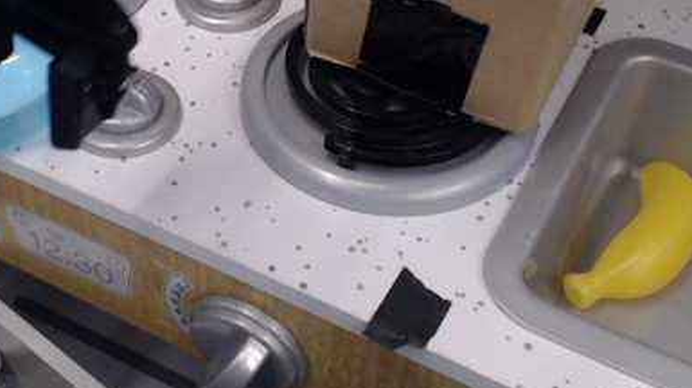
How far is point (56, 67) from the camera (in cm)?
36.6
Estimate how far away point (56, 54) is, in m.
0.37
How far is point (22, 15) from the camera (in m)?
0.38
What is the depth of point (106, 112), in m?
0.41
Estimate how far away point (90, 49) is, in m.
0.36
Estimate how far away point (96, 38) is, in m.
0.35
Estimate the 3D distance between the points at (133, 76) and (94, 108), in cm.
3.9
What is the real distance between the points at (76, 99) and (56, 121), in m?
0.02
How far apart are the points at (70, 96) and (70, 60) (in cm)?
1.3
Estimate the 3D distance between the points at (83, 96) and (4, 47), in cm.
7.7
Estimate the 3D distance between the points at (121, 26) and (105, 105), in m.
0.06
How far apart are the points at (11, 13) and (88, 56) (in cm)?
3.7
